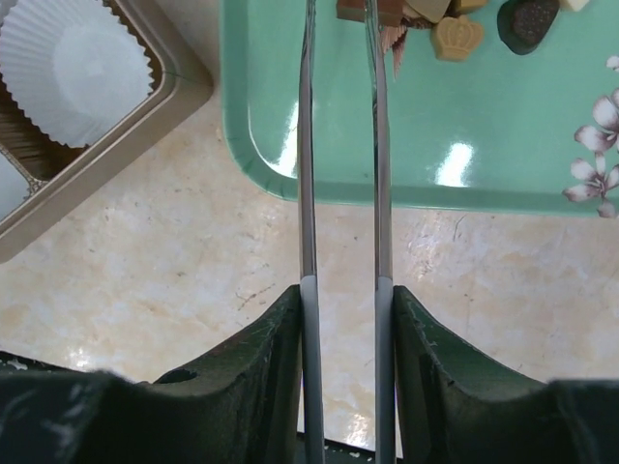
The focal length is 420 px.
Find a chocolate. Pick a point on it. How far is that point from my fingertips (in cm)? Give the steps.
Where the fingertips would meet: at (349, 292), depth ≈ 14.9 cm
Chocolate: at (530, 31), depth ≈ 22.8 cm
Ahead = object depth - fingertip depth = 22.8 - 14.9 = 7.9 cm
Right of the fingertips ≈ 9.7 cm
Down from the fingertips ≈ -13.2 cm
Distance = √(ahead² + right² + down²) = √(7.9² + 9.7² + (-13.2)²) = 18.2 cm
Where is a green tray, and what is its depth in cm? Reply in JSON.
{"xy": [492, 115], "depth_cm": 25.5}
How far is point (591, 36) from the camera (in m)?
0.244
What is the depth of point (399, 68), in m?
0.247
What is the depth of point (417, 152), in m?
0.260
